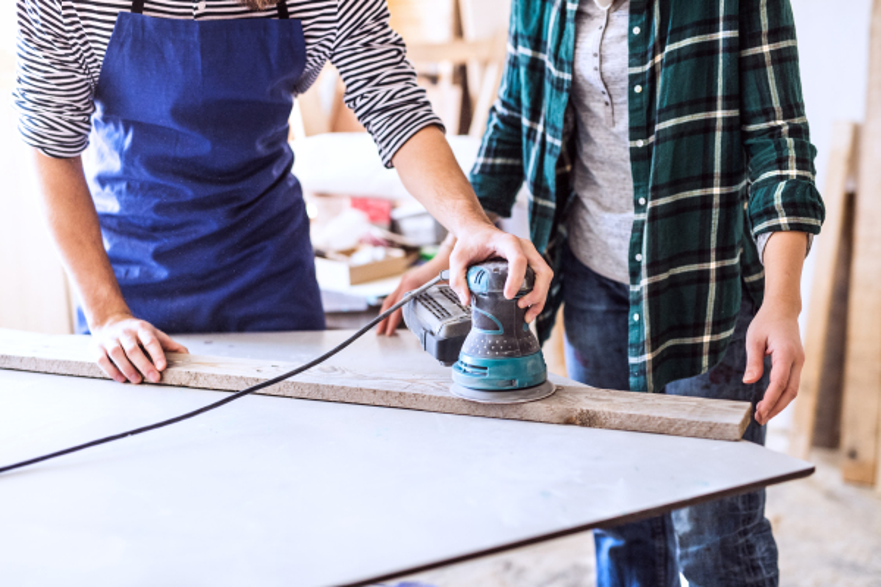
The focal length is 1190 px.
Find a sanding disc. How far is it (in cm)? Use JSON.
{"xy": [504, 395], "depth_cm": 143.8}
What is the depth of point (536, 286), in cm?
142.5
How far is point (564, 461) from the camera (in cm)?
132.8
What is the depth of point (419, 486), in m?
1.287
